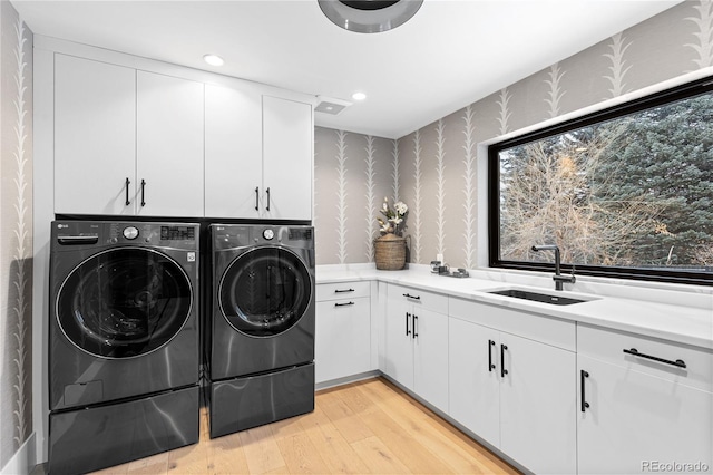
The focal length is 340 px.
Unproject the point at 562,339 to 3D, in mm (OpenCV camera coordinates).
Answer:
(898, 445, 1476)

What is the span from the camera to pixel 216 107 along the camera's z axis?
2262mm

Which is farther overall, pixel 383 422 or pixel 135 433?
pixel 383 422

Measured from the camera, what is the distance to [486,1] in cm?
160

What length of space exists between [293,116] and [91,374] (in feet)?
6.52

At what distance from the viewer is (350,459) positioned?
182cm

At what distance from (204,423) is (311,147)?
6.71 ft

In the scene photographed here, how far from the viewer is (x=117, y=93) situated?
1985 mm

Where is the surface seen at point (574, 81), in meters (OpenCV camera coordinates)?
(1.30, -0.93, 2.02)

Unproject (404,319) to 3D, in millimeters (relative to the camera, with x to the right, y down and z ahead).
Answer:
(360, 608, 2508)

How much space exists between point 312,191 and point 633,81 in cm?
201

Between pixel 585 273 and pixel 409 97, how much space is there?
1.76 metres

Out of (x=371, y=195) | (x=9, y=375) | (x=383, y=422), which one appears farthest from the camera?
(x=371, y=195)

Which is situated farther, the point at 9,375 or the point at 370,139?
the point at 370,139

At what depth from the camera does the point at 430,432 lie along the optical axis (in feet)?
6.76

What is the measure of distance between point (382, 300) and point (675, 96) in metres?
2.15

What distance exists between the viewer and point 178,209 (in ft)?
7.05

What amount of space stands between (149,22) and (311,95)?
1.11 metres

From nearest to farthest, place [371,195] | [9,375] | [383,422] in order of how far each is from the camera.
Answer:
[9,375]
[383,422]
[371,195]

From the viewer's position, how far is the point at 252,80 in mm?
2383

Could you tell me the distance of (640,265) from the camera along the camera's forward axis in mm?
1885

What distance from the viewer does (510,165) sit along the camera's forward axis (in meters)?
2.66

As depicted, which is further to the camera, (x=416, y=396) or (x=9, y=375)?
(x=416, y=396)
